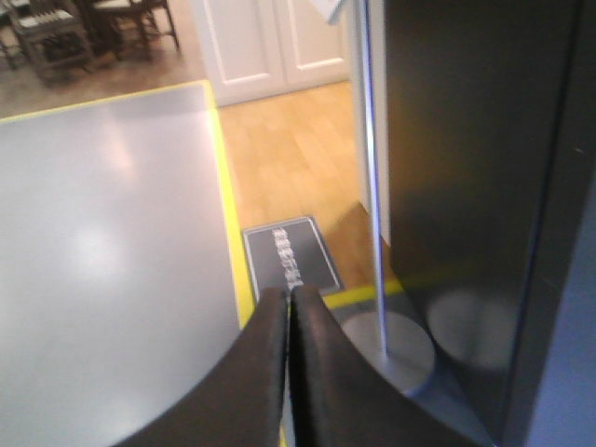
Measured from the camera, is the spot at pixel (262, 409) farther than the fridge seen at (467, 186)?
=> No.
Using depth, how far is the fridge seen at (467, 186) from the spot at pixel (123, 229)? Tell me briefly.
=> About 1.535 m apart.
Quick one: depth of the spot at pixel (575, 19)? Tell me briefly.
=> Somewhere near 0.512 m.
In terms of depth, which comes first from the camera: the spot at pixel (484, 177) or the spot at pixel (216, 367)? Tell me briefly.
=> Looks like the spot at pixel (216, 367).
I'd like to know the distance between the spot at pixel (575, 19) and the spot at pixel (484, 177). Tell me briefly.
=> Roughly 0.313 m.
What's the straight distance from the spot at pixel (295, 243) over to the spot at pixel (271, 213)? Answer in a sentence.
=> The distance is about 0.232 m.
